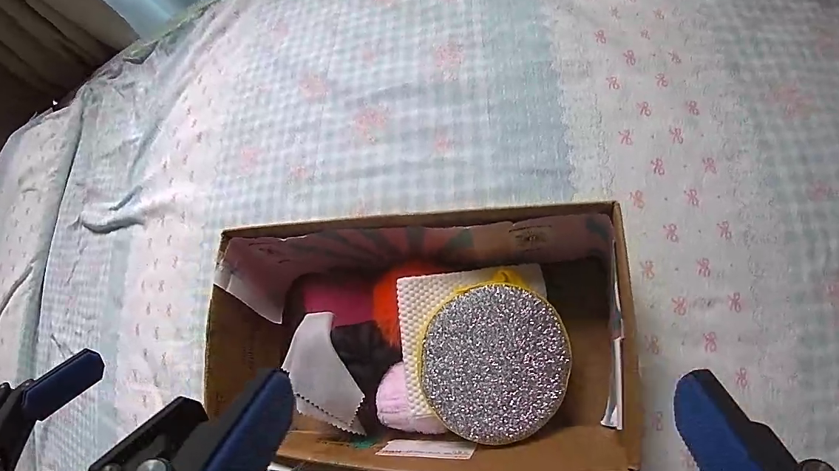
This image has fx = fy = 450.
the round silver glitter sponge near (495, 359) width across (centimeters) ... 10.3
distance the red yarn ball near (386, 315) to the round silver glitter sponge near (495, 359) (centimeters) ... 8.9
